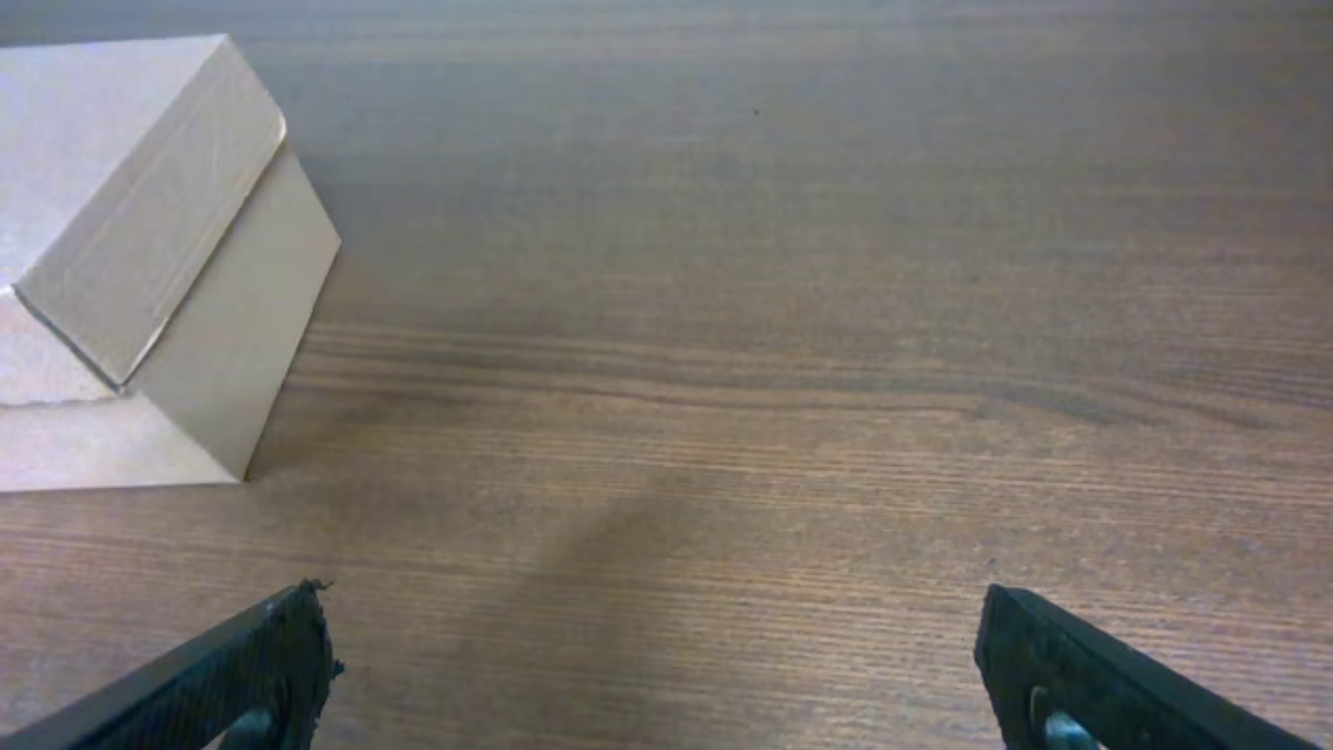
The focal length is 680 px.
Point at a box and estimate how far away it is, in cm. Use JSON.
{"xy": [169, 238], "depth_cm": 21.5}
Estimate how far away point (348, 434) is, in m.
0.26
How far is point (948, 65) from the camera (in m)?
0.40
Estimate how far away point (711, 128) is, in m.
0.37
